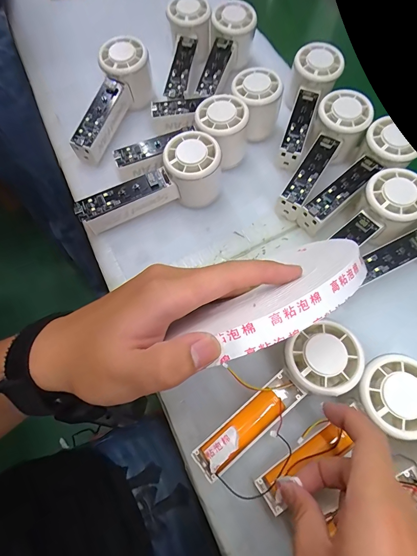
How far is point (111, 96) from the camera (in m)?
0.350
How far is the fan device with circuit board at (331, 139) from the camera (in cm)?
35.2
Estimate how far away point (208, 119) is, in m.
0.324
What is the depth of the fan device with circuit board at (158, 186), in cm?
33.0
